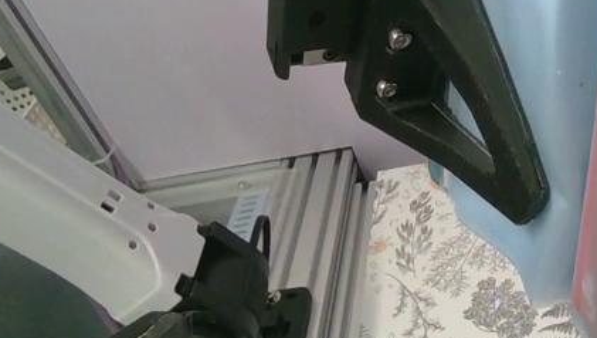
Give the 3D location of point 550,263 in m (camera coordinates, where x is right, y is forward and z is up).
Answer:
(0.063, 0.146, -0.024)

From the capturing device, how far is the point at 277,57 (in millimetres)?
201

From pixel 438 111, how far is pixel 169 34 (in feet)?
1.766

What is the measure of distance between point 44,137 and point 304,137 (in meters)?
0.380

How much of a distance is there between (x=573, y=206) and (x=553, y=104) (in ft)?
0.082

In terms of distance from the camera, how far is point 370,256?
58.9 centimetres

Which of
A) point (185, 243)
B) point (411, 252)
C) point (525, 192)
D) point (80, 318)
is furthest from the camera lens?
point (80, 318)

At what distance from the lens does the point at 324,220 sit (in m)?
0.650

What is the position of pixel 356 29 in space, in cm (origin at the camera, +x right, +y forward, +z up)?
(1.9, 19.3, 4.5)

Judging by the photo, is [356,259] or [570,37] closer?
[570,37]

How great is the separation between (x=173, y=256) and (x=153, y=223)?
24 millimetres

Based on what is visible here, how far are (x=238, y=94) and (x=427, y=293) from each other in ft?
1.053

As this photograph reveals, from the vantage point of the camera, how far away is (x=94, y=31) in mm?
696

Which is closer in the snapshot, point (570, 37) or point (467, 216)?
point (570, 37)

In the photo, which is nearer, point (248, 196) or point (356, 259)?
point (356, 259)

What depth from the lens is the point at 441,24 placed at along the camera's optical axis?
15.4 centimetres

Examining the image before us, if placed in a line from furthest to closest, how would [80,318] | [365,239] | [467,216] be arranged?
1. [80,318]
2. [365,239]
3. [467,216]

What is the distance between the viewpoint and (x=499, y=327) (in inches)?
18.63

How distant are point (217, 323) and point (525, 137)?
0.302 meters

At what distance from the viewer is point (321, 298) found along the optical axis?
56.9 cm

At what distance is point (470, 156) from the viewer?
165 mm

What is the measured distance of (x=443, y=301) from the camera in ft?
1.689

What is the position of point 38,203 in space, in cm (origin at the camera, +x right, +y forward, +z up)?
(-13.9, 37.1, -1.8)
